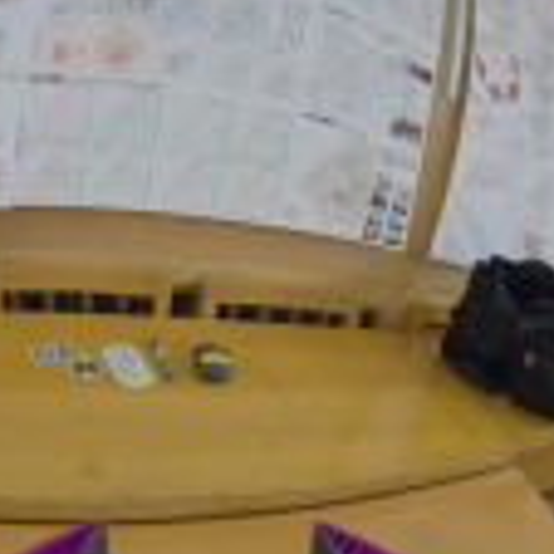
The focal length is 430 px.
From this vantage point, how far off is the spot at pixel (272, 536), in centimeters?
It's roughly 42.1 cm from the lens.
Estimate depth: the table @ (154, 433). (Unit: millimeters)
Estimated at 475 mm.
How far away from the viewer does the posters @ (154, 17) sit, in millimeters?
The posters @ (154, 17) sits about 640 mm away.
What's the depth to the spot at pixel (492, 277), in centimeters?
Estimated at 80.5 cm.
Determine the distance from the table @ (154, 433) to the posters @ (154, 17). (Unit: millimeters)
They're about 688 mm apart.
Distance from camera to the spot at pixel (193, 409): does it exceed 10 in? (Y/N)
Y
